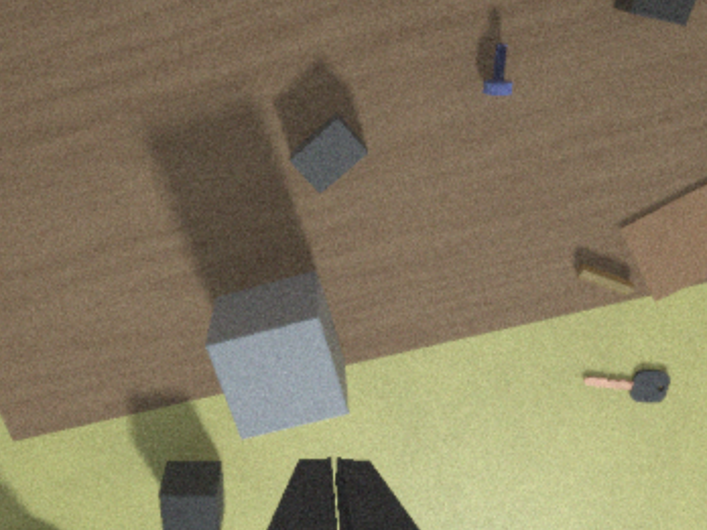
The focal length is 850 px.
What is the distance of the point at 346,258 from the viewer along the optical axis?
1.585ft

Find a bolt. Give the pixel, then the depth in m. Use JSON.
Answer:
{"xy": [498, 80], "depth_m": 0.440}

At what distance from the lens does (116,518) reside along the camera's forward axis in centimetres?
54.6

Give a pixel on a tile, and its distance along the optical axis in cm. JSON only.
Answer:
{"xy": [681, 242], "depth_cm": 48.7}

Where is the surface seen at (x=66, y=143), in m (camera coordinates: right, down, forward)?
(-0.154, -0.065, 0.449)

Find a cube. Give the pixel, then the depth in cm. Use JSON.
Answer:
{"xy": [277, 356], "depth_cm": 43.6}

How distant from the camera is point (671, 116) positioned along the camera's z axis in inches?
18.19

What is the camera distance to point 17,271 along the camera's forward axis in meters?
0.476

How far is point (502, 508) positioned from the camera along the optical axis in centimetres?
55.5

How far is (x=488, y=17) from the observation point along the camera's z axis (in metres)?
0.438

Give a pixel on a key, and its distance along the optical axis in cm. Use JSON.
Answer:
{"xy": [638, 384], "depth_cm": 52.0}

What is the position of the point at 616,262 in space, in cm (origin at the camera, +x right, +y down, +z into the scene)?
(14.7, -0.1, 49.2)

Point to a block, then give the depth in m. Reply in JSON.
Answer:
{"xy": [328, 153], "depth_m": 0.442}

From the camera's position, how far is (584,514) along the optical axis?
22.04 inches

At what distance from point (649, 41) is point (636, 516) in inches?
11.83

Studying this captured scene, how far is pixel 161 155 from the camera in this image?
45.5 centimetres
